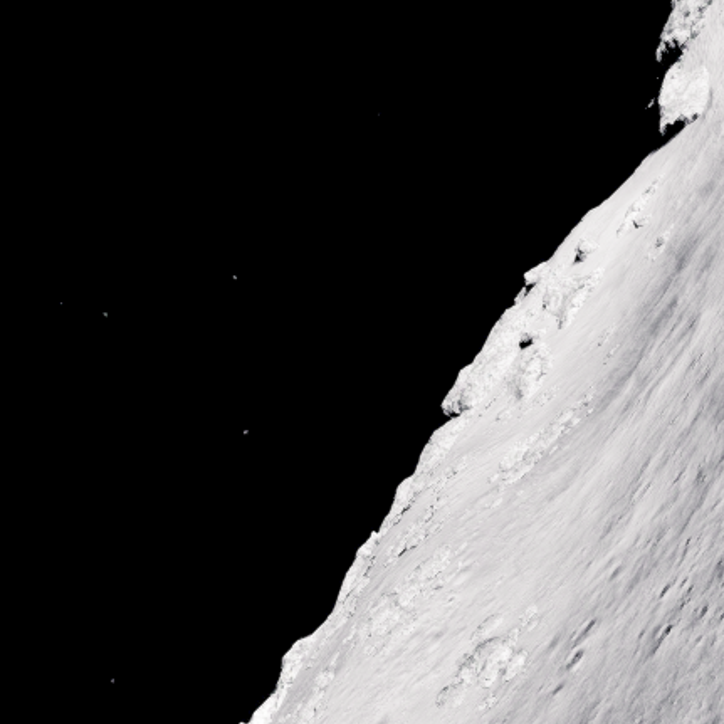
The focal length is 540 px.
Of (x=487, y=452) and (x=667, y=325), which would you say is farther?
(x=487, y=452)

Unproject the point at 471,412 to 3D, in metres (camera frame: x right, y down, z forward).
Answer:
(15.33, 7.30, 72.86)

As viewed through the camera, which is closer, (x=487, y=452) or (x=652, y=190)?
(x=487, y=452)

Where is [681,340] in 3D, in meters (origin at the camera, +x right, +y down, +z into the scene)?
(17.11, -1.02, 28.13)

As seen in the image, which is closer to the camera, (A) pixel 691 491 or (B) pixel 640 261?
(A) pixel 691 491

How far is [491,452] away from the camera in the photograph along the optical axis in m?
48.5

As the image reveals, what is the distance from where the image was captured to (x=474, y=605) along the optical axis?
80.5 ft

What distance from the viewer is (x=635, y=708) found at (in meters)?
10.9

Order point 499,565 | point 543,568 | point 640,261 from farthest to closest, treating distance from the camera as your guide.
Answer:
point 640,261, point 499,565, point 543,568

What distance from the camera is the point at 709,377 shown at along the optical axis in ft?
68.0

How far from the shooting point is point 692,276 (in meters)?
36.7

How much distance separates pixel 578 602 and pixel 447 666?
25.7ft

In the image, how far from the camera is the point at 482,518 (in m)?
33.2

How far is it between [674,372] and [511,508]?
11.6m

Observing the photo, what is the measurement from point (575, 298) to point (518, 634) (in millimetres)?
57396

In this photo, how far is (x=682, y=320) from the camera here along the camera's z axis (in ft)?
101

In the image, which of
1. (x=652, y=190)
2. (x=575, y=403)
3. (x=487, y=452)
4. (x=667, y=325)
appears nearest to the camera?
(x=667, y=325)

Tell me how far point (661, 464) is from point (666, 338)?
583 inches

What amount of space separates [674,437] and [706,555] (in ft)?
27.4

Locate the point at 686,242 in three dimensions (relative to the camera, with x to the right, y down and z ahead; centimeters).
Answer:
(2969, -1054, 4909)

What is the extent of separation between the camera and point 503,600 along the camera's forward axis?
22.7 meters

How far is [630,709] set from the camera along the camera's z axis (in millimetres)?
11042

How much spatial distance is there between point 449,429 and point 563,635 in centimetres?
5796
